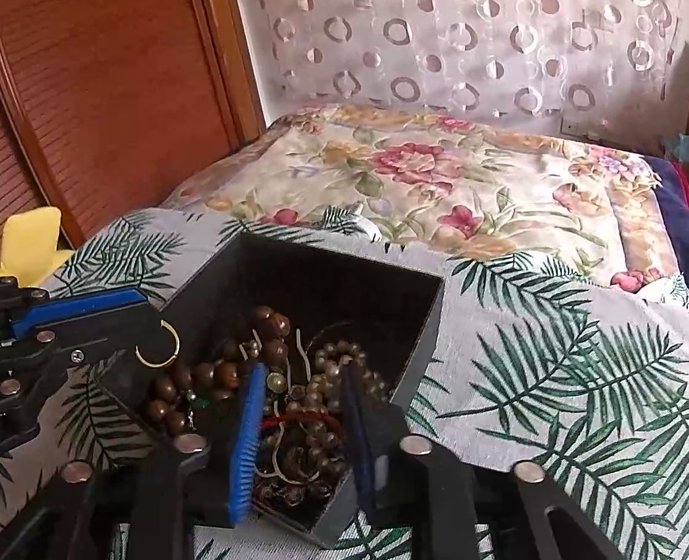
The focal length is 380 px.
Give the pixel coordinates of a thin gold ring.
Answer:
(159, 344)

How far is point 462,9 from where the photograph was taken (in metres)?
1.40

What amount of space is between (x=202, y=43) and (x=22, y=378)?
4.184ft

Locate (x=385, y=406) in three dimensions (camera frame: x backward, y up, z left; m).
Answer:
(-0.100, -0.035, -0.012)

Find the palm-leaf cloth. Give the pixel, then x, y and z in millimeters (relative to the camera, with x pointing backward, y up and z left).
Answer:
[580, 369], at (-188, -52, -142)

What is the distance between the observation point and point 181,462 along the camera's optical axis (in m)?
0.07

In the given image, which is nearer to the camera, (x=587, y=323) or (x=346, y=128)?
(x=587, y=323)

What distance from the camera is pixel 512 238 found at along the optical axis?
714mm

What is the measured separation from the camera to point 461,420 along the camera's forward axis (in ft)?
0.59

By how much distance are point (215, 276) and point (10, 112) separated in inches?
30.87

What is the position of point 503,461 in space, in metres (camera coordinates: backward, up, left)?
(-0.159, -0.088, -0.081)

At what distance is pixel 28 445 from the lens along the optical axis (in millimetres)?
176

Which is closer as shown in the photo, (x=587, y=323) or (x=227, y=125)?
(x=587, y=323)

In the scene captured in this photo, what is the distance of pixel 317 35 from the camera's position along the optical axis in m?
1.75

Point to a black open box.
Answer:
(418, 332)

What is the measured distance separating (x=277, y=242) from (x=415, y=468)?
0.526 ft

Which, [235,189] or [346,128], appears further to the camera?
[346,128]

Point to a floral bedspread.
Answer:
(427, 173)

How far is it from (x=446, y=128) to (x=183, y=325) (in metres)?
1.19

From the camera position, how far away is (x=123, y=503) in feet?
0.19

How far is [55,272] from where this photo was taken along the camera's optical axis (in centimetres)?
32.5
